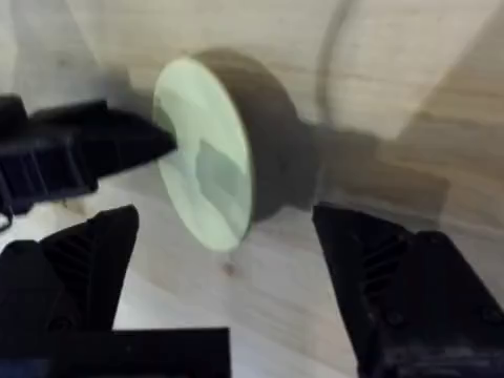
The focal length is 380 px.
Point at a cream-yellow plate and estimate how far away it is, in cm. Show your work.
Position in the image: (208, 169)
Edges: (180, 59), (228, 250)
Size in the image = sqrt((228 - 180)^2 + (250 - 59)^2) = 197 px
Actual size: about 11.4 cm
Distance from the camera = focal length * actual size / size in the image = 380 * 11.4 / 197 = 22.0 cm
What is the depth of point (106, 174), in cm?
23.8
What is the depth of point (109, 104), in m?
0.296
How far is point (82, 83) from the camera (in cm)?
30.5
